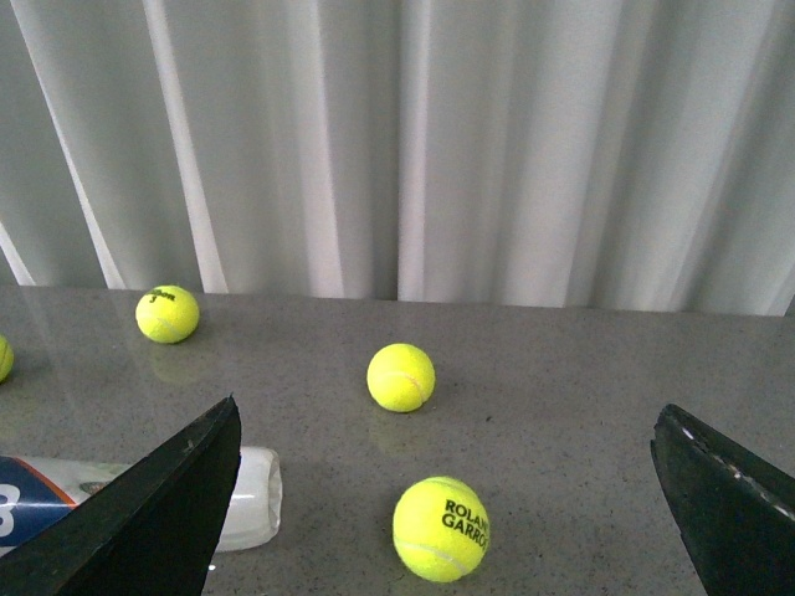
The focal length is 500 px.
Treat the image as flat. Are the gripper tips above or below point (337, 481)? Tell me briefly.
In the image, the gripper tips are above point (337, 481).
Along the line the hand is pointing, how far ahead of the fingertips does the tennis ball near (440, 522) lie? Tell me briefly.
About 133 millimetres, forward only.
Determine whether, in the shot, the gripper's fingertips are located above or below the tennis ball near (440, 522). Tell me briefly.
The gripper's fingertips appear above the tennis ball near (440, 522) in the shot.
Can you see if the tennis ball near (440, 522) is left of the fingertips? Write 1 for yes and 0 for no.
0
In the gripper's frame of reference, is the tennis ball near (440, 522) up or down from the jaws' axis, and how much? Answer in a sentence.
Shift 217 millimetres down.
